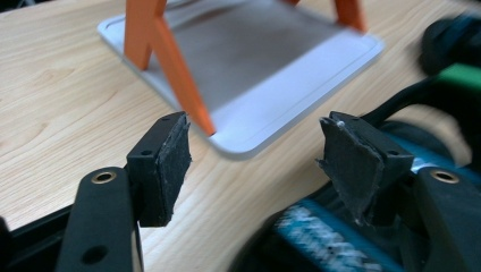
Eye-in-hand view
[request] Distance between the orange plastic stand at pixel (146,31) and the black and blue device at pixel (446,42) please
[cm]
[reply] approximately 28.9 cm
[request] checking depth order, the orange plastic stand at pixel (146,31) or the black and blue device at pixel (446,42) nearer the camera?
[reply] the orange plastic stand
